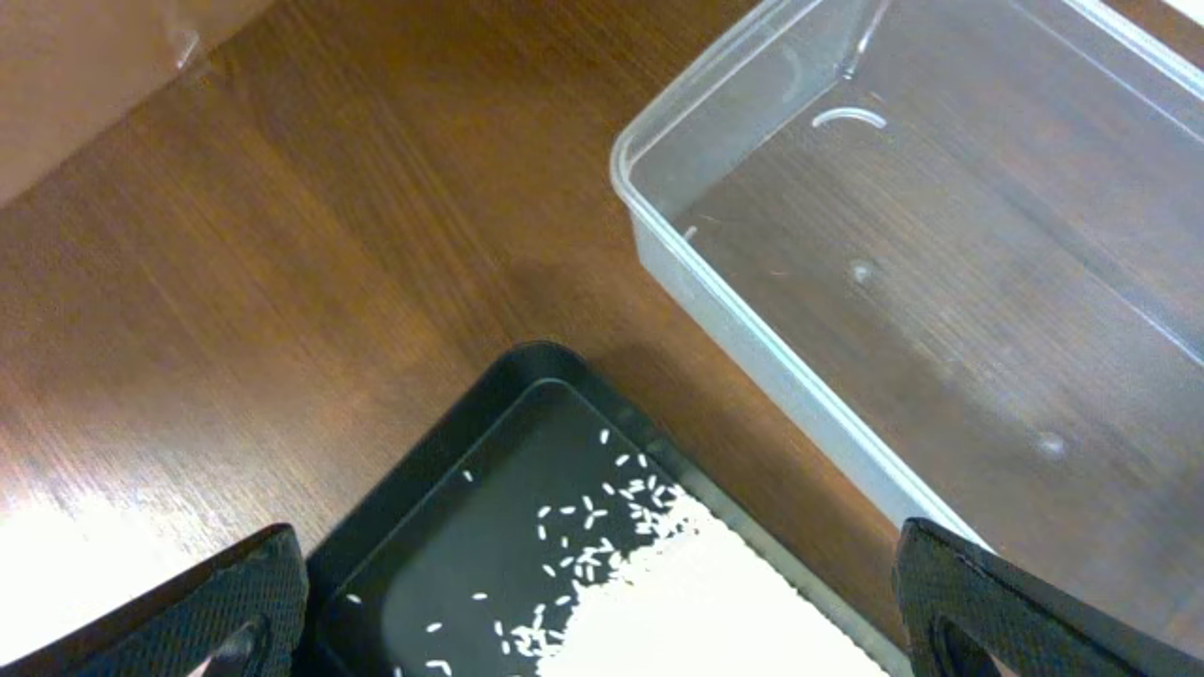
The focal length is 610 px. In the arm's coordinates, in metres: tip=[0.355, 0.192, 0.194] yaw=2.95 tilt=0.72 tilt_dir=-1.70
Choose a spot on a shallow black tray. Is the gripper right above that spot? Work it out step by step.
Shallow black tray: at (471, 491)
Spot straight below the gripper: (622, 521)
Error right in the picture ≈ -0.073 m
Error up in the picture ≈ 0.013 m
Picture right, in the arm's axes = (cos(yaw), sin(yaw)) = (cos(2.95), sin(2.95)) = (-0.982, 0.190)
Picture up, in the arm's axes = (-sin(yaw), cos(yaw)) = (-0.190, -0.982)
Move = error right × picture right + error up × picture up = -0.073 × (-0.982, 0.190) + 0.013 × (-0.190, -0.982) = (0.069, -0.027) m
Goal = tip + move = (0.355, 0.192) + (0.069, -0.027) = (0.424, 0.165) m
Length of the move = √(0.069² + (-0.027)²) = 0.074 m
Lined up (within 0.02 m)? 0.074 ≥ 0.02, so no
